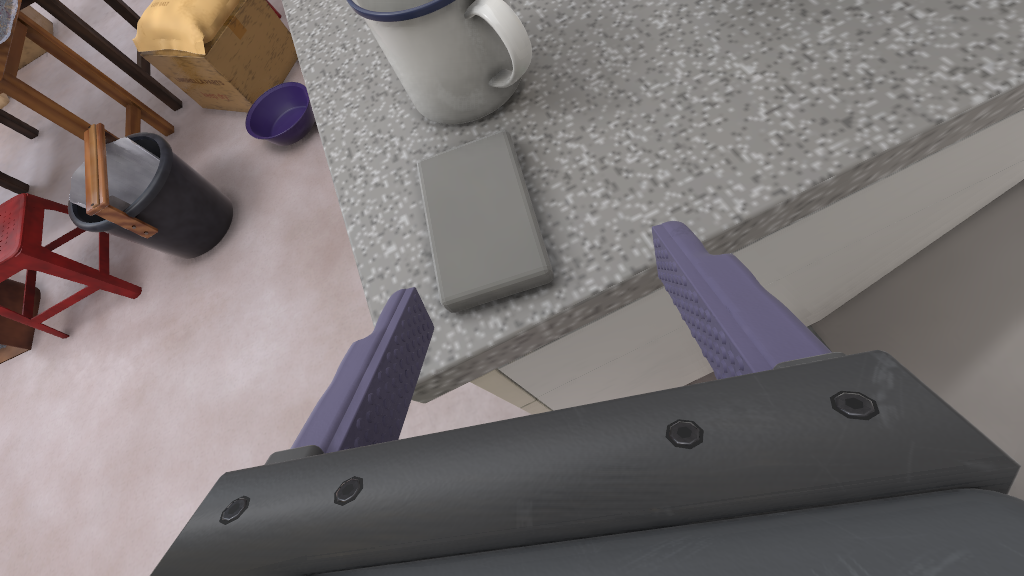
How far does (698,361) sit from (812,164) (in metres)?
0.449

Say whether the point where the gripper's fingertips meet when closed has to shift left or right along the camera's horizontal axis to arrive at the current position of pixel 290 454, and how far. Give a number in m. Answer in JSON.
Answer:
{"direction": "left", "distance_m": 0.056}

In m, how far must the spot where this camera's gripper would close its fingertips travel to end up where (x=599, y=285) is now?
0.069

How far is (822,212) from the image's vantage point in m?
0.244

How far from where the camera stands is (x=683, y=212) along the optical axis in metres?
0.215

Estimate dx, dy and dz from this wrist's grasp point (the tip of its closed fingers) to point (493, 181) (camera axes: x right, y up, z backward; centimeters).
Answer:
(-1.9, 5.7, -7.9)

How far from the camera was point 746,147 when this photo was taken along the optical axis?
0.724 feet

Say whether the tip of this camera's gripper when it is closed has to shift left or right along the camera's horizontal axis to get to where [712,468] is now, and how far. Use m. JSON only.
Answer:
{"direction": "right", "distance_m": 0.016}

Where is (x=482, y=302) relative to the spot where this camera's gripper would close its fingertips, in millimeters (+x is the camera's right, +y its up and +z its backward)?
(-24, -10, -64)

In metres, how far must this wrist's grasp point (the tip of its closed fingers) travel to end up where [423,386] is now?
0.104

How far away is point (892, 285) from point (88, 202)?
1907 millimetres

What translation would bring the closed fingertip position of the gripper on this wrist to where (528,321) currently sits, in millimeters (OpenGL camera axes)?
(0, -20, -60)

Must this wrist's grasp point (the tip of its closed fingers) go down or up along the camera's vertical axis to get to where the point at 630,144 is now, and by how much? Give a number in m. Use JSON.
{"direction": "up", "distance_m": 0.080}

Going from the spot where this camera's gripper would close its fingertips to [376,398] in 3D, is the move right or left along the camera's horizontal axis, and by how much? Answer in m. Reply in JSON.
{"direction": "left", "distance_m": 0.045}

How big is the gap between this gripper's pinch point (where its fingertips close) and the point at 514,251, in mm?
61

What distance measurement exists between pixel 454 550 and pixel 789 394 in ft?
0.160

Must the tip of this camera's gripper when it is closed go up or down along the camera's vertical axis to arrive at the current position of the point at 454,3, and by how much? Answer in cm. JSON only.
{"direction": "up", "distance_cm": 13.8}

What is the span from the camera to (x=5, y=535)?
1.277 metres

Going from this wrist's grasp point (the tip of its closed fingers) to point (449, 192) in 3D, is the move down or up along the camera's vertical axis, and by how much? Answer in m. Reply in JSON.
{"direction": "up", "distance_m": 0.052}

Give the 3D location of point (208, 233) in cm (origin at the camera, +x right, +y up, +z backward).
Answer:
(-108.7, 19.5, -148.6)
